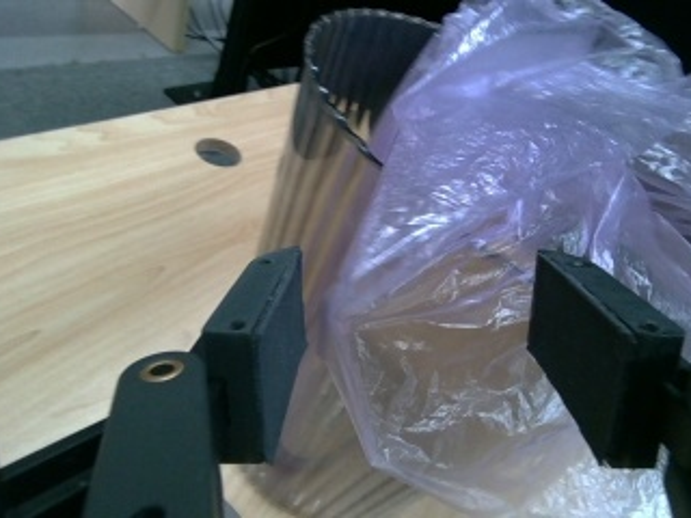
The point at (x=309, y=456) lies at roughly 25.1cm from the camera.
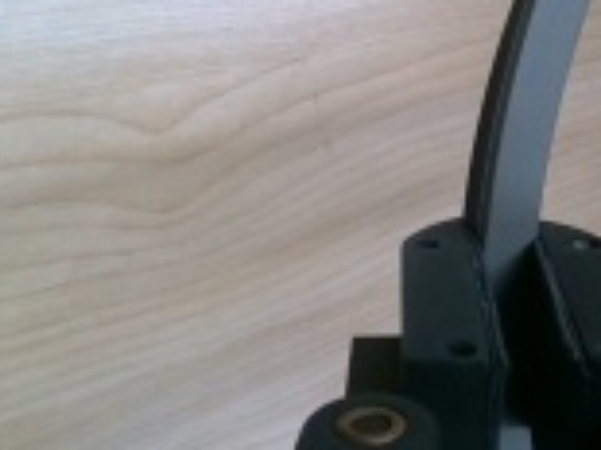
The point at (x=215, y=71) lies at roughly 28.5cm from the camera.
